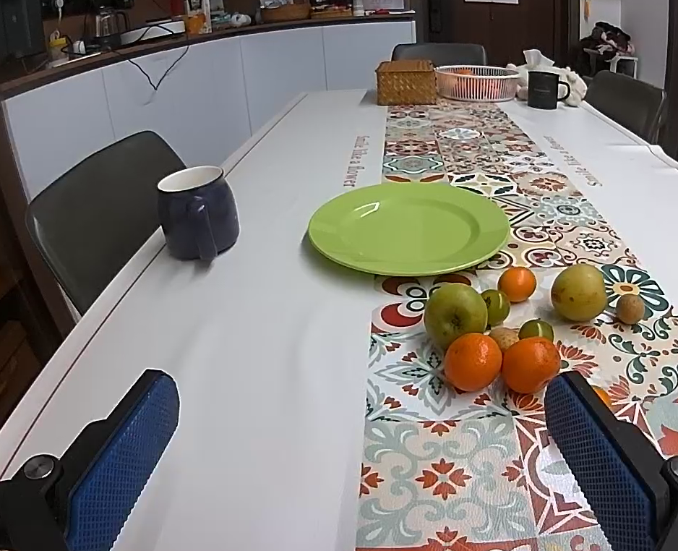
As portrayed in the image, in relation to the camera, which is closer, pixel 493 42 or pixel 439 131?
pixel 439 131

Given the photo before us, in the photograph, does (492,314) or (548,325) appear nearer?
(548,325)

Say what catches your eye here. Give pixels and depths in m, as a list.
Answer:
- long white table (251, 335): 0.373 m

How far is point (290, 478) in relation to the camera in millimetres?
253

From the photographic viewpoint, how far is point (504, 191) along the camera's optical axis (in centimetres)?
58.2

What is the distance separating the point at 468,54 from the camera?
1468 mm

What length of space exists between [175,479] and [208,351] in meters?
0.13

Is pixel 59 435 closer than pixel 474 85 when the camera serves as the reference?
Yes

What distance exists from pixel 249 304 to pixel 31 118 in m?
0.84

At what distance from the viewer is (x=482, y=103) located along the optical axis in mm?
1088

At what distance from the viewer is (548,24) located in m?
2.16

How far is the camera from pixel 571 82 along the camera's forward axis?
3.580 ft

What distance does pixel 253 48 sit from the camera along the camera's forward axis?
2.04 metres

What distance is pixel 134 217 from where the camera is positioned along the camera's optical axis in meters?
0.58

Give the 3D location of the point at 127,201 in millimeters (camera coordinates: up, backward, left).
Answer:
(103, -586, 307)

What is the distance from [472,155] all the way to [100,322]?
2.029 ft

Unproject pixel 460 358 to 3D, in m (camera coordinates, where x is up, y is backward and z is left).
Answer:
(-0.056, -0.285, -0.080)

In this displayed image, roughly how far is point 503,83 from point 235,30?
4.787 ft
